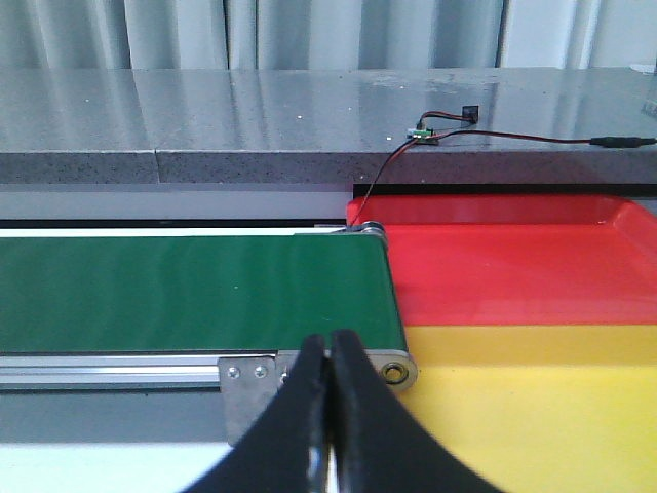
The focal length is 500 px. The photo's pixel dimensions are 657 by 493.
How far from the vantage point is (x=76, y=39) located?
116.1 centimetres

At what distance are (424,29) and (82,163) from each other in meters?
0.84

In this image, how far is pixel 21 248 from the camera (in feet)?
1.36

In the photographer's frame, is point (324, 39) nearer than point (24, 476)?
No

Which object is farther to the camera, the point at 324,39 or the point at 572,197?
the point at 324,39

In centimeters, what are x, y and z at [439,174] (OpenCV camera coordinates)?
(12.8, -6.7, 56.5)

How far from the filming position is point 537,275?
0.49 m

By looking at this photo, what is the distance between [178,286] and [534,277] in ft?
1.09

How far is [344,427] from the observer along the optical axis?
80 mm

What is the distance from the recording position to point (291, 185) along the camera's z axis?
58.6cm

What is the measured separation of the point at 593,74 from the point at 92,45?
1090 mm

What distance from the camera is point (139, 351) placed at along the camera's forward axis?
0.966ft

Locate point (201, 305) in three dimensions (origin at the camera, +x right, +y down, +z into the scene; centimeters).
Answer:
(-8.2, 4.7, 33.6)

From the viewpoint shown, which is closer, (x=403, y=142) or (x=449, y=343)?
(x=449, y=343)

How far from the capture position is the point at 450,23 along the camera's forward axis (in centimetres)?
112.8

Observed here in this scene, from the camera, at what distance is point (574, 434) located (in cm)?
31.9

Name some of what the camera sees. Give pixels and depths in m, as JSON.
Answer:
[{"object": "red tray", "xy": [514, 257], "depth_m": 0.526}, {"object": "yellow tray", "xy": [534, 422], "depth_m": 0.329}, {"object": "wired sensor", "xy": [421, 131], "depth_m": 0.594}]
